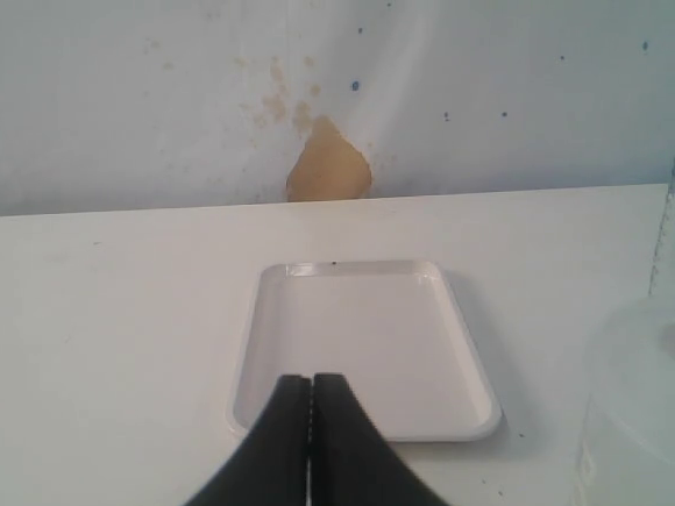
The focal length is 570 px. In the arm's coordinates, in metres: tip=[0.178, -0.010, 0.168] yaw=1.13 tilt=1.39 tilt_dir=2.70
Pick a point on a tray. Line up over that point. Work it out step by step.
Tray: pixel (442, 350)
Going straight down, the gripper lands: below the picture
Error right in the picture ≈ 0.100 m
Error up in the picture ≈ 0.253 m
Picture right, in the arm's axes = (cos(yaw), sin(yaw)) = (cos(1.13), sin(1.13)) = (0.427, 0.904)
Picture up, in the arm's axes = (-sin(yaw), cos(yaw)) = (-0.904, 0.427)
Move = error right × picture right + error up × picture up = 0.100 × (0.427, 0.904) + 0.253 × (-0.904, 0.427) = (-0.186, 0.198) m
Target = tip + move = (0.178, -0.010) + (-0.186, 0.198) = (-0.008, 0.188) m
Length of the move = √((-0.186)² + 0.198²) = 0.272 m
Lined up before moving (within 0.02 m)? 0.272 ≥ 0.02, so no
